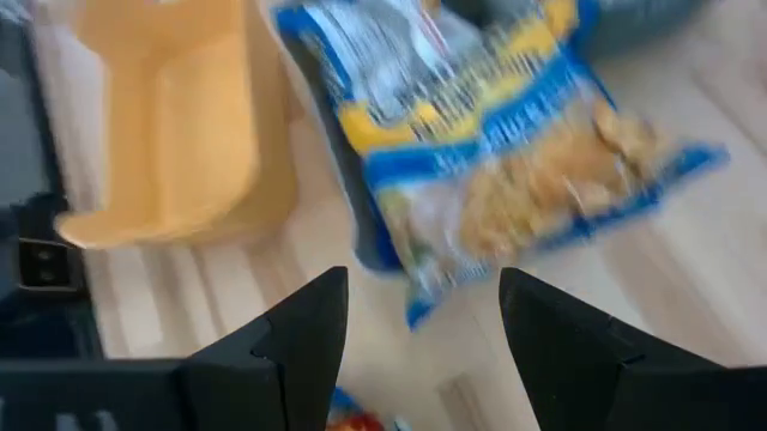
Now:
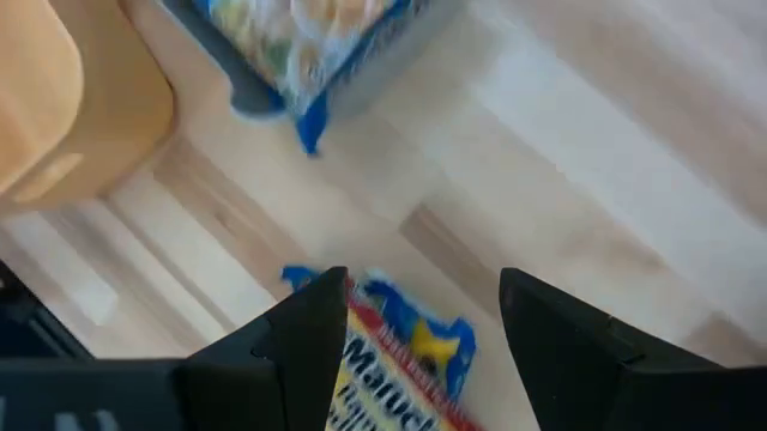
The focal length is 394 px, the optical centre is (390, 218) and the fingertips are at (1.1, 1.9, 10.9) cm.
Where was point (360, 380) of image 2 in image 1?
out of view
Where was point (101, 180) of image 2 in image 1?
[205, 241]
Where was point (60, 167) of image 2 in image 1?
[181, 233]
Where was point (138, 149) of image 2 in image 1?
[247, 224]
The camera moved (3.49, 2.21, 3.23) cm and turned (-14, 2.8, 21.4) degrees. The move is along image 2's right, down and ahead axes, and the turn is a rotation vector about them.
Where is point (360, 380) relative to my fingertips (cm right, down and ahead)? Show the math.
In image 1: out of view, so can't triangulate
Estimated depth ~ 18.5 cm
Right of the camera = (x - centre x) * depth / focal length = (360 - 390) * 18.5 / 394 = -1.4 cm
Down from the camera = (y - centre y) * depth / focal length = (380 - 218) * 18.5 / 394 = 7.6 cm
From the fingertips = (right, down, depth) - fingertips = (-1.4, 7.6, 18.5) - (1.1, 1.9, 10.9) = (-2.5, 5.7, 7.6) cm
Between the fingers? no
